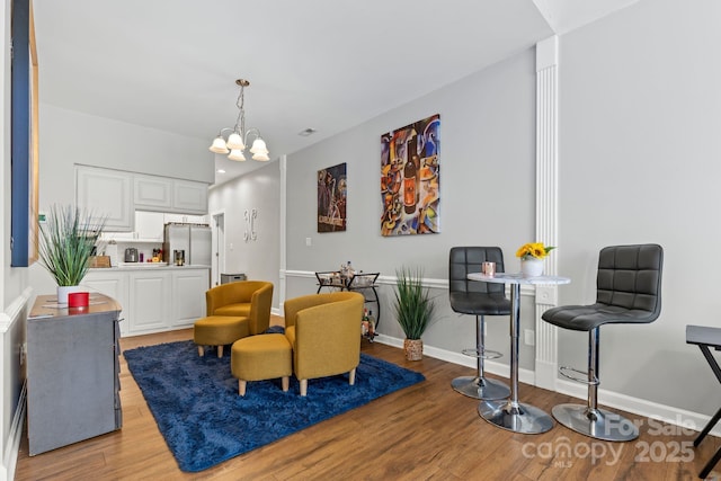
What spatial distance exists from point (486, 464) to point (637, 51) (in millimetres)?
2794

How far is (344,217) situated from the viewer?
15.3 feet

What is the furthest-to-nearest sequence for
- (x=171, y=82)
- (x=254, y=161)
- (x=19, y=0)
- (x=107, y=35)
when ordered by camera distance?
1. (x=254, y=161)
2. (x=171, y=82)
3. (x=107, y=35)
4. (x=19, y=0)

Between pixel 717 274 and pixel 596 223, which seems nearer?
pixel 717 274

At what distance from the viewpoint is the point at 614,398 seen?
2.42 m

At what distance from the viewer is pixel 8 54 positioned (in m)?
1.70

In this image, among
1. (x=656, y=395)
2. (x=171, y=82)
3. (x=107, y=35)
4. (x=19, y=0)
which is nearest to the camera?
(x=19, y=0)

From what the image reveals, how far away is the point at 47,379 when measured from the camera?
6.27 feet

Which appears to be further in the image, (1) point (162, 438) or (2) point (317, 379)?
(2) point (317, 379)

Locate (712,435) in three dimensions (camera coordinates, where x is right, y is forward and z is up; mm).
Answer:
(2059, 2033, -1140)

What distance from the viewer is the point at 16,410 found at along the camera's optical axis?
203 centimetres

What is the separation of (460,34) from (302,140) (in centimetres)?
290

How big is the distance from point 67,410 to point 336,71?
3.19m

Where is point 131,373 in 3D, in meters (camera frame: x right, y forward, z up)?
(-2.04, 3.10, -1.19)

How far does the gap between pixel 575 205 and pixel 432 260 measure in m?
1.40

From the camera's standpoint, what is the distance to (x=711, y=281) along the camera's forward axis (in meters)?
2.07

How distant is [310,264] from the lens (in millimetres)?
5242

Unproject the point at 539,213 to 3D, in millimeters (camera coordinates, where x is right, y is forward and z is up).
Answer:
(1431, 2787, 217)

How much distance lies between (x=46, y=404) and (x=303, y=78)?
310 centimetres

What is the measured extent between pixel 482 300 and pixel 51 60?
13.8 feet

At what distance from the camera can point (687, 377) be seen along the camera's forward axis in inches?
84.4

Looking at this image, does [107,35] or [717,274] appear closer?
[717,274]

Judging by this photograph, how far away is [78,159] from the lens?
166 inches
